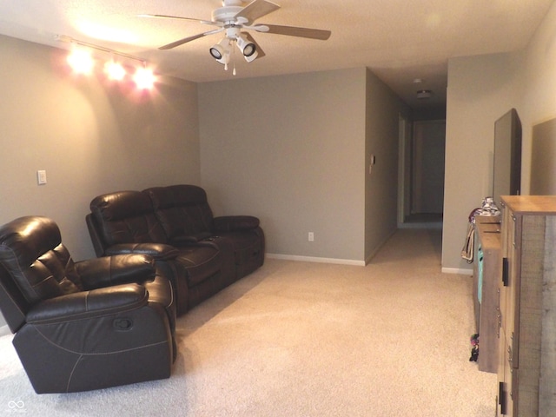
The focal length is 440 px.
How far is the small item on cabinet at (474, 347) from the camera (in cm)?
280.1
